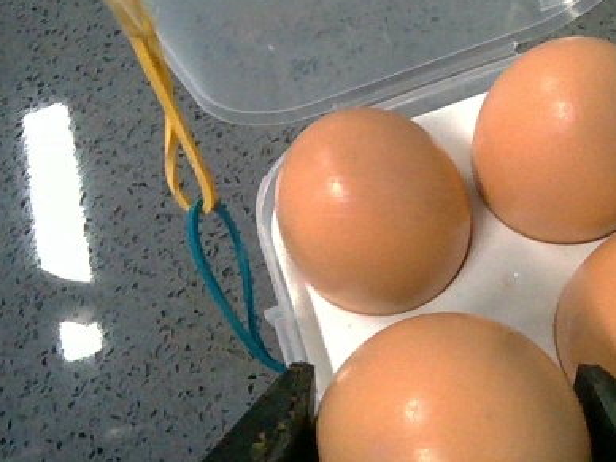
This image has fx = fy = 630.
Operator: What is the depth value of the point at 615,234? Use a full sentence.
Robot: From the viewpoint of this photo, the point at 615,234 is 11.5cm away.
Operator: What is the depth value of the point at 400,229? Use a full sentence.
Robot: From the viewpoint of this photo, the point at 400,229 is 11.8cm away.
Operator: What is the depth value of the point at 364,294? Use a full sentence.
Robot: From the viewpoint of this photo, the point at 364,294 is 12.6cm away.
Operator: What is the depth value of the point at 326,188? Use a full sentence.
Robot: From the viewpoint of this photo, the point at 326,188 is 11.8cm away.
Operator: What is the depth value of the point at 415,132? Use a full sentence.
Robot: From the viewpoint of this photo, the point at 415,132 is 12.5cm away.
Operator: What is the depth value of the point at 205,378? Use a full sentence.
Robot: From the viewpoint of this photo, the point at 205,378 is 16.9cm away.
